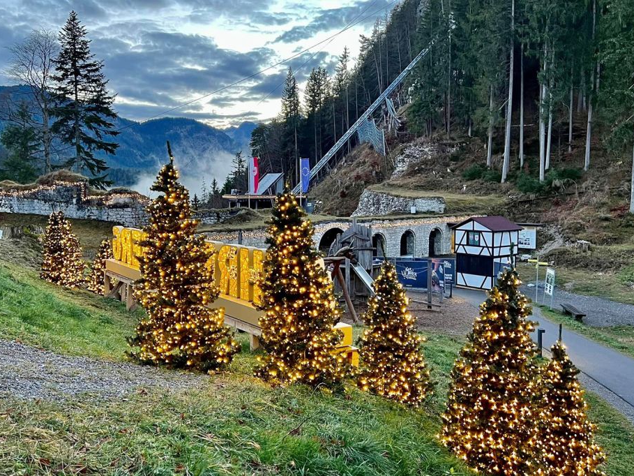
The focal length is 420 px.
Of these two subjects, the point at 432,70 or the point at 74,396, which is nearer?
the point at 74,396

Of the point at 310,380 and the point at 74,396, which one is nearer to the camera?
the point at 74,396

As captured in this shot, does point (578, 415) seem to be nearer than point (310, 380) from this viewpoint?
Yes

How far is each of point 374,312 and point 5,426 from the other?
596 cm

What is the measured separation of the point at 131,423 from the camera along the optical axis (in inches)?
180

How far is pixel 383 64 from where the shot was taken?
72.2 metres

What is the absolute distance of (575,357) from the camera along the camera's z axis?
12.5m

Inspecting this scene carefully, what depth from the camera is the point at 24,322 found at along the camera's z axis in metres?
9.15

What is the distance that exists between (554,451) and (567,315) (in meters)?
12.9

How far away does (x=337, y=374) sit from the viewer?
7723 millimetres

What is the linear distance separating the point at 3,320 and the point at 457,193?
125ft

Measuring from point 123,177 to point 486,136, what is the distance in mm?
60007

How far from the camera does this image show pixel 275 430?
16.5 feet

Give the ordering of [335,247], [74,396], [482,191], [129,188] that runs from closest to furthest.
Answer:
[74,396] → [335,247] → [129,188] → [482,191]

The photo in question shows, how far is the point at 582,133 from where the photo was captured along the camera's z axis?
40.2 m

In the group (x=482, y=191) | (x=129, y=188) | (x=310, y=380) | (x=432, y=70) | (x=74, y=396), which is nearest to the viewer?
(x=74, y=396)

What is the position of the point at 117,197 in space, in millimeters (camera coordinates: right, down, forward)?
(-13159, -2642, 27484)

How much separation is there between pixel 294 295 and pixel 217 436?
11.1 feet

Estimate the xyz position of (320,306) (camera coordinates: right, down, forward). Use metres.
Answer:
(0.06, 1.24, 7.69)

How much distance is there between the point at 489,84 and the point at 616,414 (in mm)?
37951

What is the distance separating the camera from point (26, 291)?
38.0 ft

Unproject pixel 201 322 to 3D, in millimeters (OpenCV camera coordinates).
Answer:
(-2200, 1605, 7990)

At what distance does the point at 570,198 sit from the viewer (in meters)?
32.5
